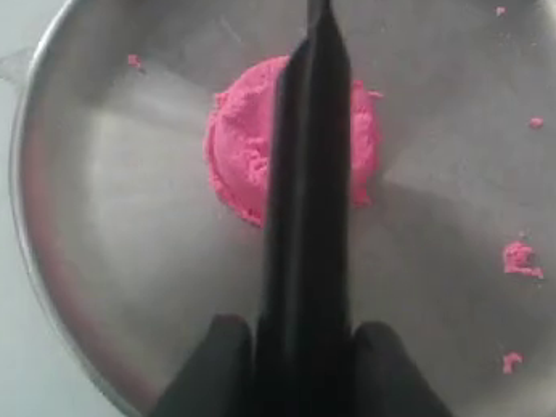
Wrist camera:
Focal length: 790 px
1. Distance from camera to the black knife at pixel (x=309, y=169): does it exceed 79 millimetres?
Yes
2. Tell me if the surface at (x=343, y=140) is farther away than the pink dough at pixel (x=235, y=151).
No
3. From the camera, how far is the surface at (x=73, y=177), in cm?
~32.7 centimetres
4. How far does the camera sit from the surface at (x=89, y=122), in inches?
~13.3 inches
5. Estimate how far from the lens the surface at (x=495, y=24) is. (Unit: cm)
~36.7 centimetres
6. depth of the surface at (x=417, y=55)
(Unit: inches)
~14.2 inches
